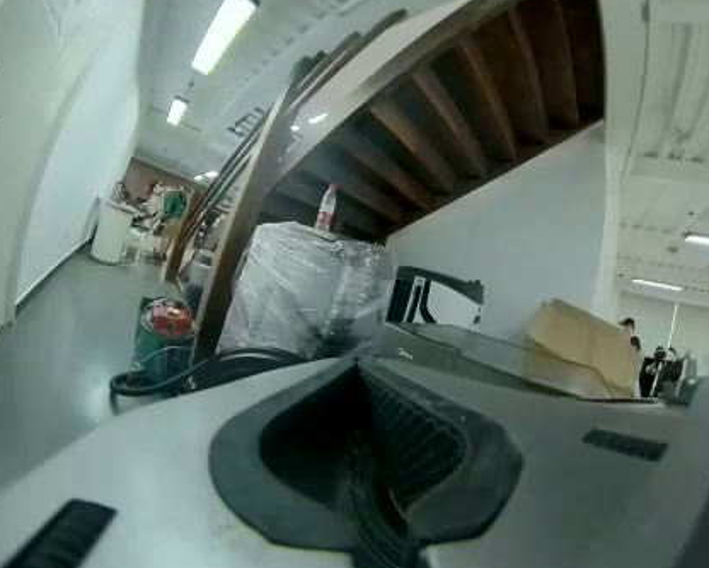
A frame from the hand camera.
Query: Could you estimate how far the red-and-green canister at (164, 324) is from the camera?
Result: ~1.16 m.
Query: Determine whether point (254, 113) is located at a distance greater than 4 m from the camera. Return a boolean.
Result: False
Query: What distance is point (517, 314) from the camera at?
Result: ~1.66 m.
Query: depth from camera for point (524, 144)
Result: ~1.57 m.
